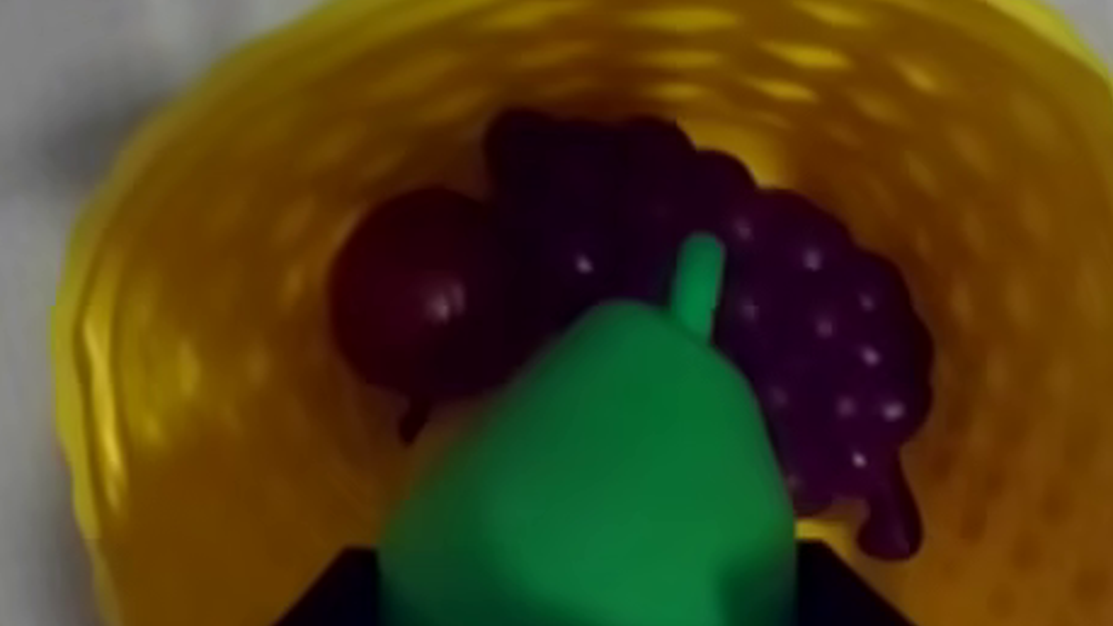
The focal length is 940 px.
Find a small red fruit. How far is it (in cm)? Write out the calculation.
Location: (408, 287)
Edges: (343, 358), (502, 247)
Size in pixels = sqrt((502 - 343)^2 + (358 - 247)^2) = 194 px
Real size ≈ 4.6 cm
Distance = focal length * real size / size in pixels = 940 * 4.6 / 194 = 22.3 cm
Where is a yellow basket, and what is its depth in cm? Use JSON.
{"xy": [112, 326], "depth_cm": 15.9}
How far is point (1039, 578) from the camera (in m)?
0.175
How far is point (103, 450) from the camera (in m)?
0.157
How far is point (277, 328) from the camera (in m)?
0.204
